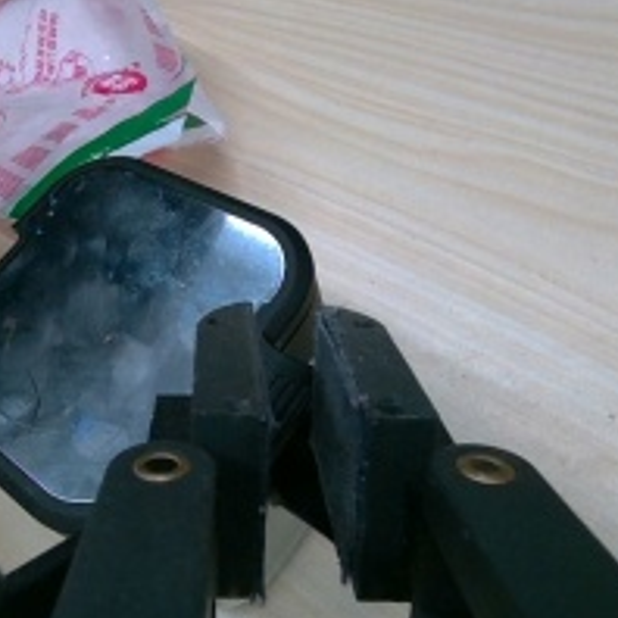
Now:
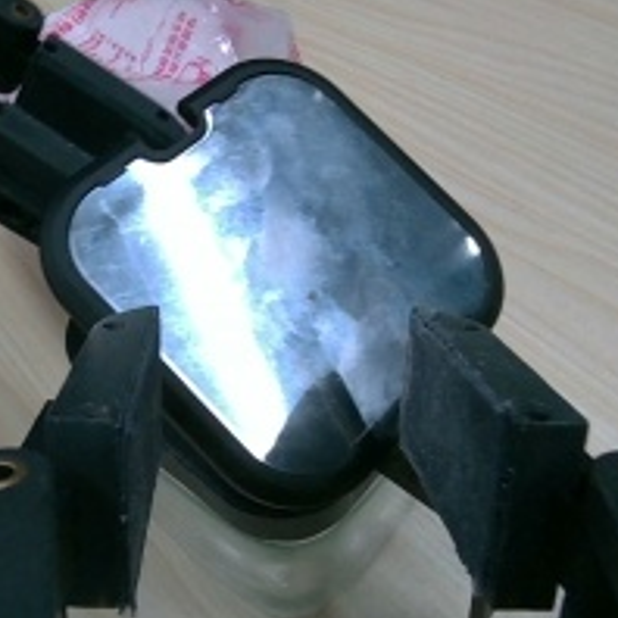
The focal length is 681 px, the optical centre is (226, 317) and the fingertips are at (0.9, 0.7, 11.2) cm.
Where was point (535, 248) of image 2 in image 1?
[451, 163]
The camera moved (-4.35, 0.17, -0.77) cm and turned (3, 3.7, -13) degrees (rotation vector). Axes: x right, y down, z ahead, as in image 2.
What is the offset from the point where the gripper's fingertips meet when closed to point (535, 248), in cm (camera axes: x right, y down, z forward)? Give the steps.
Match in image 1: (451, 163)
Lens distortion: small
Without the rotation = (451, 163) rotated by (-3, -3.7, 13) degrees = (426, 250)
Disparity in x = 426 − 535 = -109 px
Pixels from centre = 426 − 226 = 200 px
Depth = (focal length × move right − pixels from centre × move ahead) ÷ disparity = (681 × (-4.35) − 200 × (-0.77)) ÷ (-109) = (-2962.35 − (-154)) ÷ (-109) = -2808.35 ÷ (-109) = 25.8 cm
Right of the camera = (x − centre x) × depth ÷ focal length = (535 − 226) × 25.8 ÷ 681 = 11.7 cm
Down from the camera = (y − centre y) × depth ÷ focal length = (248 − 317) × 25.8 ÷ 681 = -2.6 cm
Offset = (right, down, depth) − fingertips = (11.7, -2.6, 25.8) − (0.9, 0.7, 11.2) = (10.8, -3.3, 14.6) cm
Between the fingers? no
